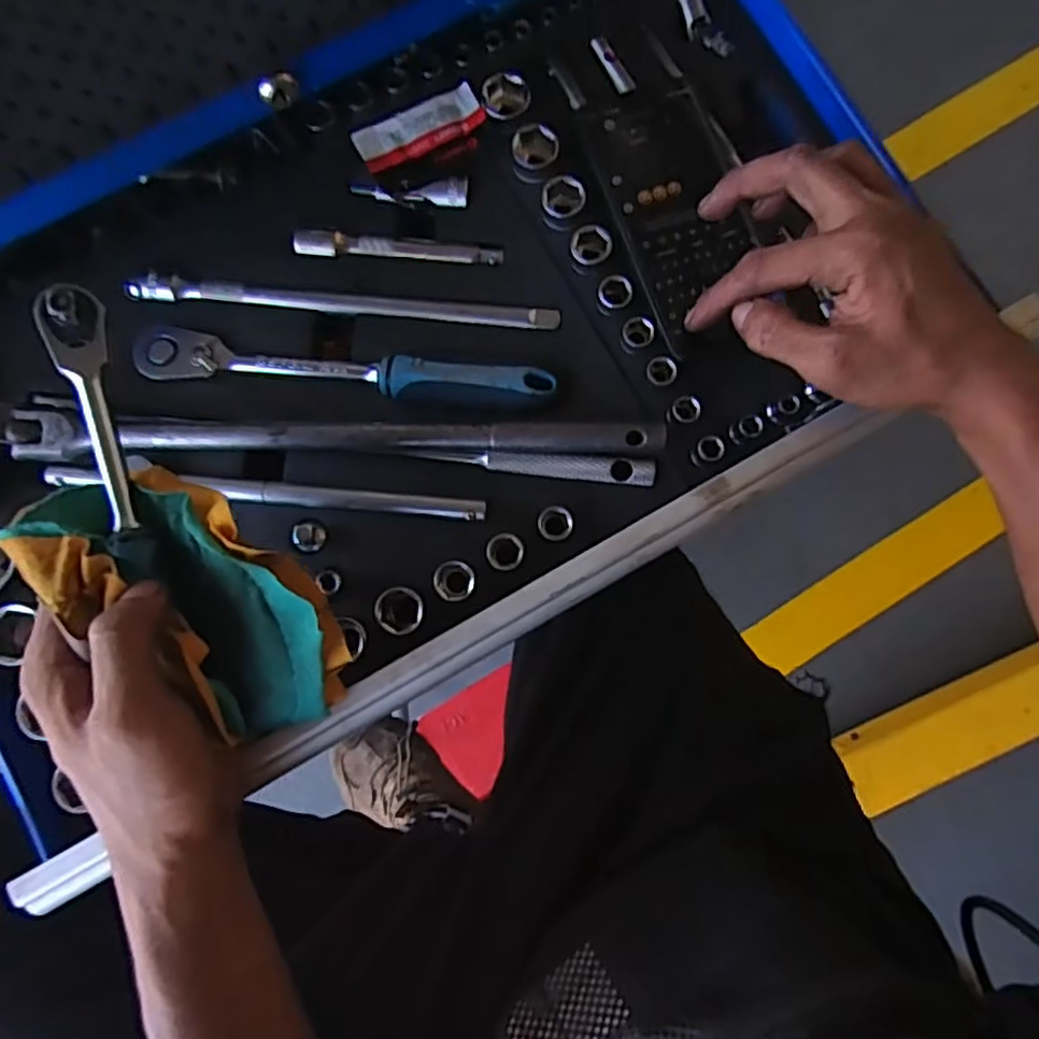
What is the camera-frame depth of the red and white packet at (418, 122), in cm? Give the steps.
Edges: (359, 156), (479, 102)
Actual size across the view ≈ 8.0 cm
Size in the image = √((479 − 359)² + (156 − 102)²) = 132 px
Focal length ≈ 690 px
Depth = focal length × actual size / size in the image = 690 × 8.0 / 132 = 41.8 cm
